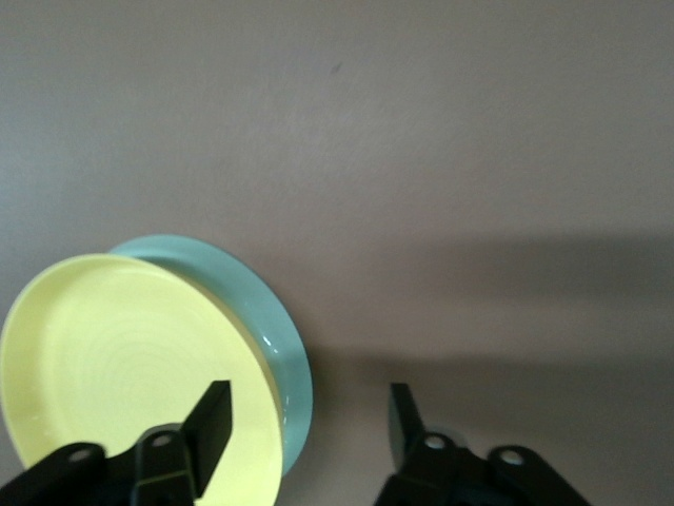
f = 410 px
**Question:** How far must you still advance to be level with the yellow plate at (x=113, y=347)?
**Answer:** 0.09m along the approach axis.

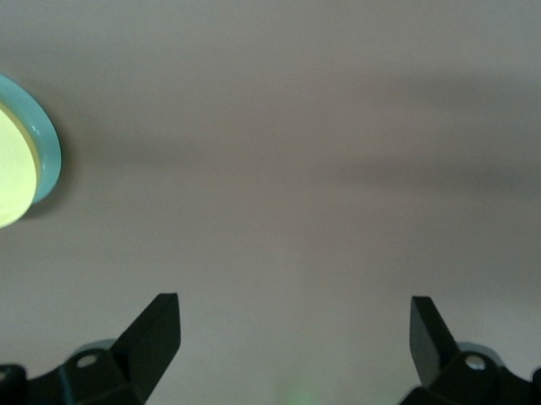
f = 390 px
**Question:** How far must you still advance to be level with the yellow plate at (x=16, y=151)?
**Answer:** 0.27m along the approach axis.

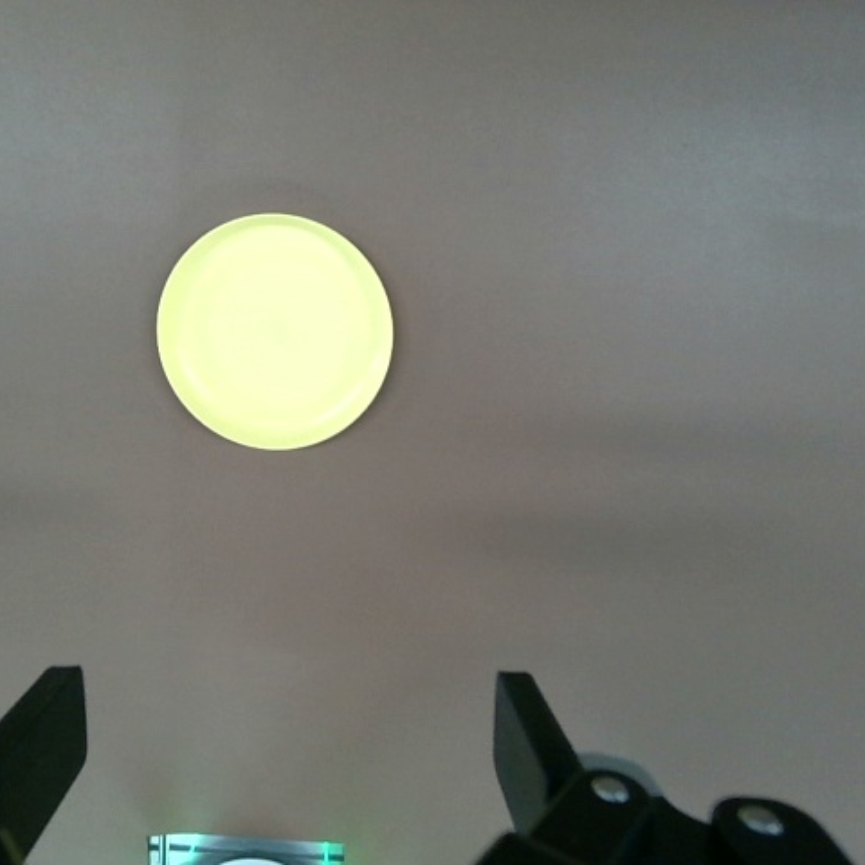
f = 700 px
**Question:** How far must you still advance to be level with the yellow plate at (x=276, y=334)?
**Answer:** 0.41m along the approach axis.

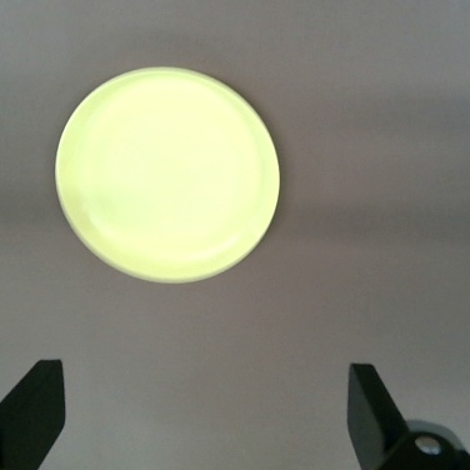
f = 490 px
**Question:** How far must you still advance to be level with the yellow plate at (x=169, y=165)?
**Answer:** 0.25m along the approach axis.

